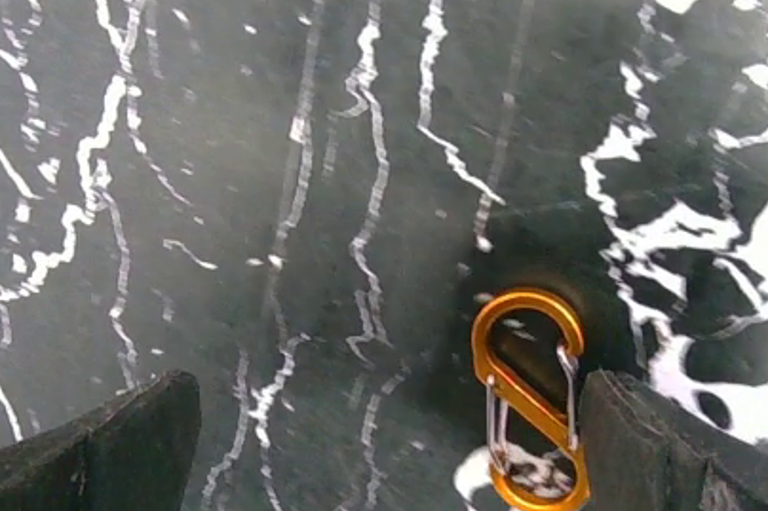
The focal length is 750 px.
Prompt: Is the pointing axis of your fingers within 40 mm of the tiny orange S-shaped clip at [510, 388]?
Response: yes

